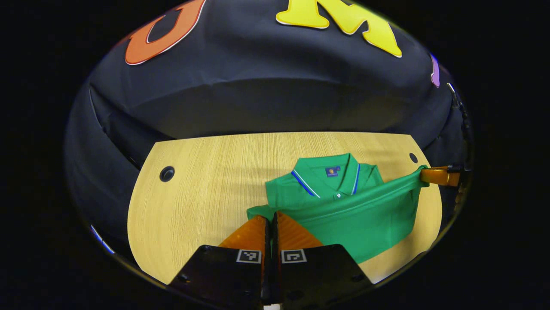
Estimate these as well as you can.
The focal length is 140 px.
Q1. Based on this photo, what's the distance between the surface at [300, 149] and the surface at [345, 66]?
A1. About 10.3 inches.

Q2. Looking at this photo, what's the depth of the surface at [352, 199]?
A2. About 9.0 inches.

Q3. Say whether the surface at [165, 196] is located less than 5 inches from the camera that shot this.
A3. No.

